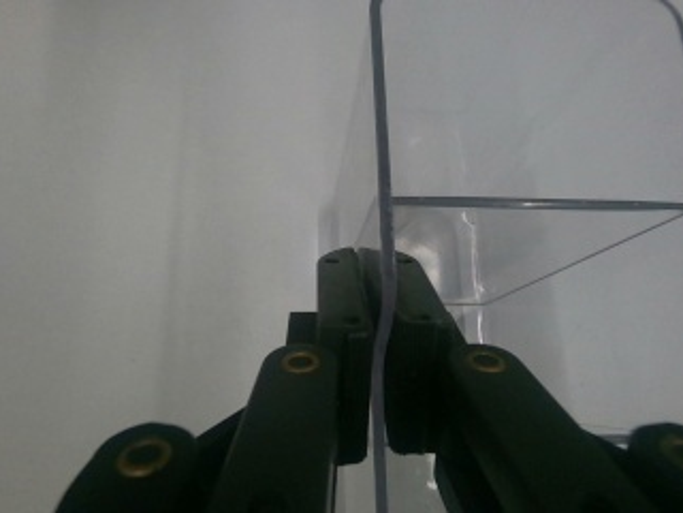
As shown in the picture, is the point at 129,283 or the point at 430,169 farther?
the point at 430,169

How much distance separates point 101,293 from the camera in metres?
0.16

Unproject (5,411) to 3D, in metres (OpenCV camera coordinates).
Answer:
(-0.112, 0.052, 0.147)

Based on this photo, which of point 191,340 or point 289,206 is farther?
point 289,206

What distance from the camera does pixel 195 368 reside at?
0.17m

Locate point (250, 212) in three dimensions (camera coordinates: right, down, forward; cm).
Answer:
(-3.7, -1.8, 18.6)

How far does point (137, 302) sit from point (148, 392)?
32 millimetres

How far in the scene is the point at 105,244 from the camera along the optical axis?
0.17 m

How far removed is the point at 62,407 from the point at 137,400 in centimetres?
2.4

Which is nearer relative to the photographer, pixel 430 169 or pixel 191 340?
pixel 191 340

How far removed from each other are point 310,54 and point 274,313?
0.12m

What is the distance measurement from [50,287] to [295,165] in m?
0.10

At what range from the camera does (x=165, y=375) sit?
0.530ft

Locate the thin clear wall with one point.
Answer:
[378,129]

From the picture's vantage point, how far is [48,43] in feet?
0.61

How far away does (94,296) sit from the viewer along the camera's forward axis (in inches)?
6.44

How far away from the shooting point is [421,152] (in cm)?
21.1

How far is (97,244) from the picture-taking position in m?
0.17
